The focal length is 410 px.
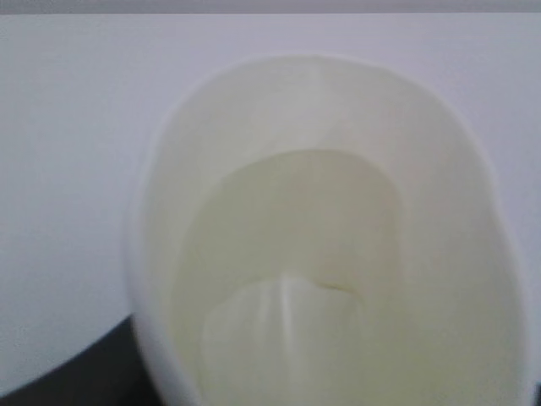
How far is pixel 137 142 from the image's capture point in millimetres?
207

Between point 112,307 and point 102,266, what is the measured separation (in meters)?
0.02

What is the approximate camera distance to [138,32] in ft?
0.97

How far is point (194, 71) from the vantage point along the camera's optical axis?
10.21 inches

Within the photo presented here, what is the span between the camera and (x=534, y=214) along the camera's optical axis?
17.8cm

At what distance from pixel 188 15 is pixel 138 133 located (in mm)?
152

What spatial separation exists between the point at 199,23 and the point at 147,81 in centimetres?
8.8

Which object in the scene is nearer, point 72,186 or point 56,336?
point 56,336

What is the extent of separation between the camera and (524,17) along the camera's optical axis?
337 millimetres

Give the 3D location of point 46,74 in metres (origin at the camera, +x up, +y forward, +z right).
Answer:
(0.069, 0.252, -0.135)

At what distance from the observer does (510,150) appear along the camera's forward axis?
0.687 ft

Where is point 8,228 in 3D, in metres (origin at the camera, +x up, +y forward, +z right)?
(-0.016, 0.165, -0.103)

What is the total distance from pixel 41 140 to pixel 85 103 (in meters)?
0.04

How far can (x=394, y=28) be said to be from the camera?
1.033 ft

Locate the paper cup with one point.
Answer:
[322,254]

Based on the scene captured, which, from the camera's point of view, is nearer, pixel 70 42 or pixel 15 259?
pixel 15 259

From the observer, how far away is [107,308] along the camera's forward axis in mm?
142

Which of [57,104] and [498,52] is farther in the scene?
[498,52]
